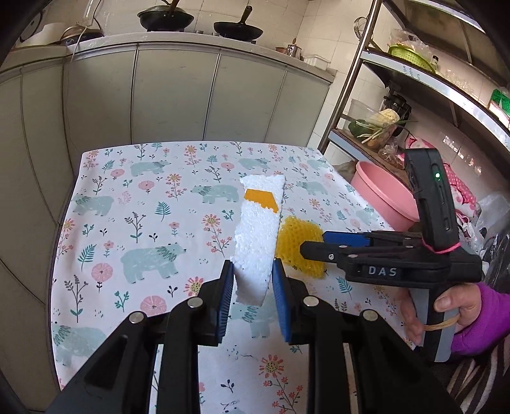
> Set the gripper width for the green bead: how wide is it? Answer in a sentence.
I don't see the green bead anywhere in the frame.
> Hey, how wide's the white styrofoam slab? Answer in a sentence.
That'd be about 28 mm.
